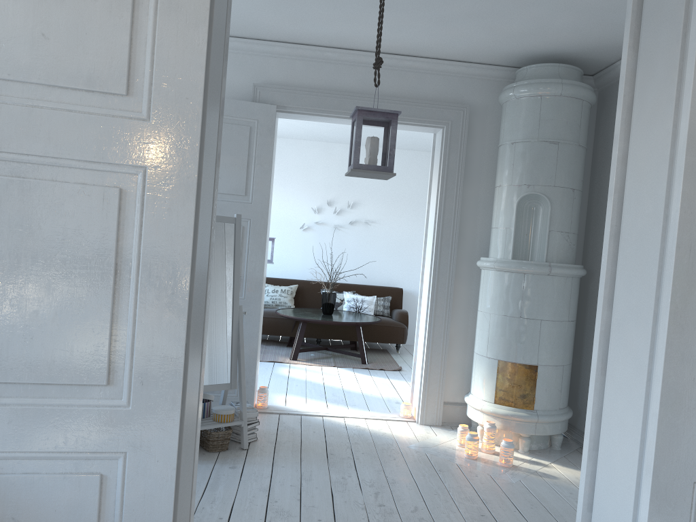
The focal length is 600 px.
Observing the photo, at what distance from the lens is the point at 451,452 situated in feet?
13.5

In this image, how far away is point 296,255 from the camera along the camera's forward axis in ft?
28.2

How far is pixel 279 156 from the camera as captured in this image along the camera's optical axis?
8.52 meters

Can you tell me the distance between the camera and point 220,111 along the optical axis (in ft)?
6.07

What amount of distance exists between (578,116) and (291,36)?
2.10 metres

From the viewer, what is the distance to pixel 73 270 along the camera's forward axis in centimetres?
147

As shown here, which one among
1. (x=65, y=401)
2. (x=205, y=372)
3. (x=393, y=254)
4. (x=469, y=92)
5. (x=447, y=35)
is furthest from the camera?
(x=393, y=254)

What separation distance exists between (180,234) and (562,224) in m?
3.31

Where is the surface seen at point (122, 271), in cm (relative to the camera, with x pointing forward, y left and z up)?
(150, 56, 0)

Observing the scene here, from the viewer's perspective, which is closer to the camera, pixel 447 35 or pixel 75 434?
pixel 75 434

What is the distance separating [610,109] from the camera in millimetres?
4549

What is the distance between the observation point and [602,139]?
183 inches

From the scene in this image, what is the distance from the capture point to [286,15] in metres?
3.94

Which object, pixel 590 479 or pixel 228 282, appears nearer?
pixel 590 479

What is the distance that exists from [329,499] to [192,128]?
2.31m

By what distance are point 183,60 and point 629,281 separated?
1.43 meters

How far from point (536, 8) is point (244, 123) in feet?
7.00

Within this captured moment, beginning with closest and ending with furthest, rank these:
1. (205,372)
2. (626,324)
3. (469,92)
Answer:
(626,324) < (205,372) < (469,92)

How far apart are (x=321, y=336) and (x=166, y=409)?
20.3 ft

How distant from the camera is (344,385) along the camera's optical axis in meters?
5.88

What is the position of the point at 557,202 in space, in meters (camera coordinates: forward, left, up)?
(4.19, -1.45, 0.48)

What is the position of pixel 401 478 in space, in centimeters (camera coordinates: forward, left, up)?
(355, -31, -122)
